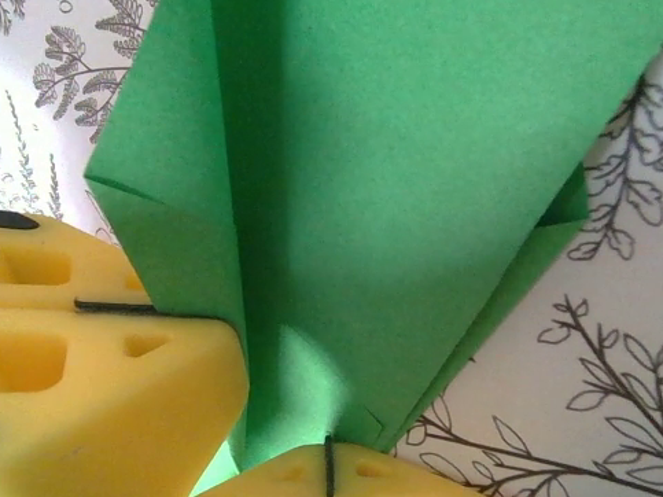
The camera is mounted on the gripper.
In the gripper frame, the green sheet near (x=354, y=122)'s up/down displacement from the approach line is 6.0 cm up.
